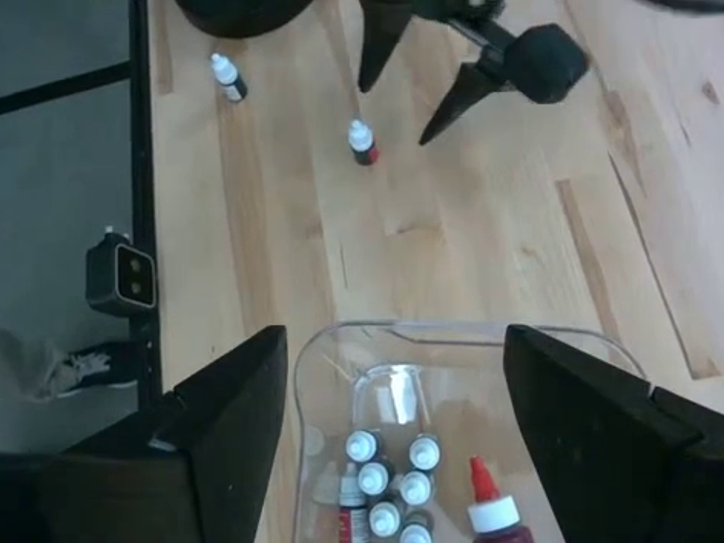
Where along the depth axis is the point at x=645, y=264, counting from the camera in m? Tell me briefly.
I'd estimate 0.341 meters.
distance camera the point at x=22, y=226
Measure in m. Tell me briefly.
Looks like 1.452 meters.
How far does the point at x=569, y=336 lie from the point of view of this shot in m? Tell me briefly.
About 0.336 meters from the camera.
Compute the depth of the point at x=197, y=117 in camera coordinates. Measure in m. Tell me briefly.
0.439 meters or so.
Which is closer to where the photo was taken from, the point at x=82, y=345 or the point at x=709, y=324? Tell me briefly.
Closer: the point at x=709, y=324
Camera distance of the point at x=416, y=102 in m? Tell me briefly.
Around 0.406 meters.
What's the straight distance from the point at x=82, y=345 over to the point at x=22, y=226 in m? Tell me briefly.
Straight line: 0.445 meters.
